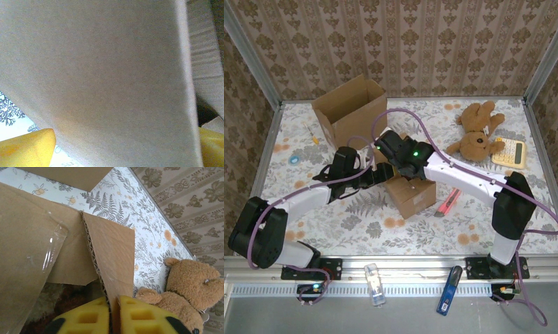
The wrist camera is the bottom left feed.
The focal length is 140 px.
Can you measure point (x=187, y=307) to point (x=152, y=283)?
a) 10.8 cm
b) 19.4 cm
a)
Can you tell how much farther the camera is from the tan teddy bear at (x=189, y=285) than from point (x=65, y=203)?
a) 2.1 cm
b) 3.9 cm
c) 7.1 cm
c)
does the camera sit more than 20 cm from point (x=187, y=307)
a) No
b) Yes
b)
From this vantage point, how far off is point (x=84, y=196)?
a) 31.3 cm
b) 17.3 cm
a)
Point (x=152, y=283): less than 80 cm from camera?
a) Yes
b) No
a)
Tell me the distance from the viewpoint to point (x=212, y=201).
a) 192.0 cm
b) 88.9 cm
c) 41.2 cm
c)
Depth estimate for point (x=199, y=310), please.
a) 16.4 cm
b) 4.0 cm
c) 33.4 cm
d) 8.0 cm
c)
